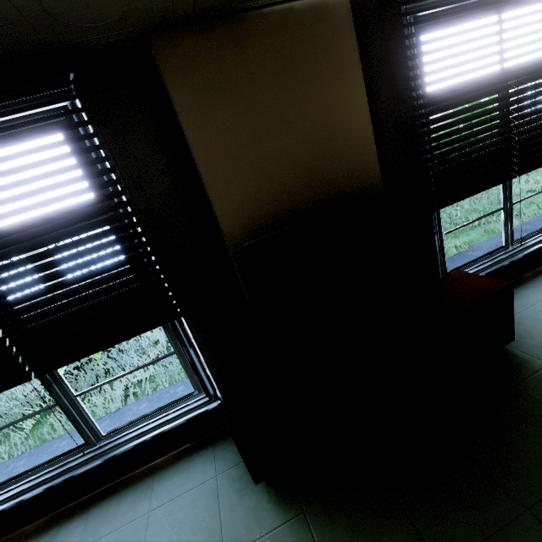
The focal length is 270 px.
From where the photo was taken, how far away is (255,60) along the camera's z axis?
171 cm

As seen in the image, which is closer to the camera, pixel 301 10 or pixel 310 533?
pixel 310 533

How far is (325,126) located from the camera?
1.92 metres

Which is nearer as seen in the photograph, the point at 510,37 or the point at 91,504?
the point at 91,504

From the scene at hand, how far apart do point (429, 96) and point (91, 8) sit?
226cm

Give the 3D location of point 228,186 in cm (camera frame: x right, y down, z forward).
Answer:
(-29, -57, 183)

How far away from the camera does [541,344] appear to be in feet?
7.03

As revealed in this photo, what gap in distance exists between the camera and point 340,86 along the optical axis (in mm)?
1889

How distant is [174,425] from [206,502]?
23.4 inches

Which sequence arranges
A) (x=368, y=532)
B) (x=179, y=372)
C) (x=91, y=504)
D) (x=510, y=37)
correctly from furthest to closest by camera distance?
1. (x=179, y=372)
2. (x=510, y=37)
3. (x=91, y=504)
4. (x=368, y=532)

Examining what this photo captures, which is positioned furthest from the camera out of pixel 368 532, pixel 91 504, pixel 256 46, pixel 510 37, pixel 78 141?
pixel 510 37

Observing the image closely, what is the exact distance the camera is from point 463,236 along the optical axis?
5.04 metres

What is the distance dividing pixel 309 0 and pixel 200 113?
100cm

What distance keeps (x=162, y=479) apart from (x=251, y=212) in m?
2.15

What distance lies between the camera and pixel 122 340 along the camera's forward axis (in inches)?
75.0

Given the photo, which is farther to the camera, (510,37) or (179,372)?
(179,372)

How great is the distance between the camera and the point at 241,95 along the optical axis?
173cm

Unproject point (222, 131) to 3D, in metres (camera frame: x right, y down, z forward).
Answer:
(-0.31, -0.90, 1.75)

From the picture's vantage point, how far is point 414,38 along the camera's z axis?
2.04m

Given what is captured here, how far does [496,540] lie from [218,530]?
1.47 metres

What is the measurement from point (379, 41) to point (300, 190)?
4.09 feet

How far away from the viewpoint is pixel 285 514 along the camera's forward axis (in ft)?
5.34

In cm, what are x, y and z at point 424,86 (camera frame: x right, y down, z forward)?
(119, -143, 210)
